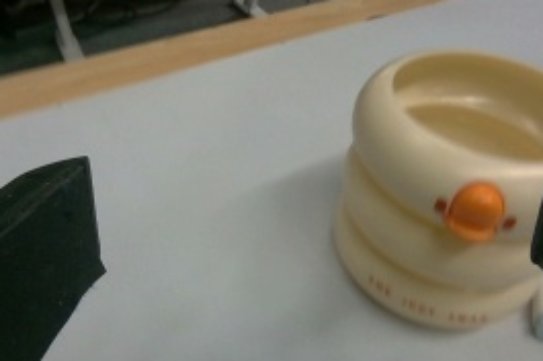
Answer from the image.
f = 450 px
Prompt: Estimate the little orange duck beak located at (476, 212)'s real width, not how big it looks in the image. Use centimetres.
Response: Best guess: 1.6 cm.

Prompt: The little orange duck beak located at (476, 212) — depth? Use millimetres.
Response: The depth is 148 mm.

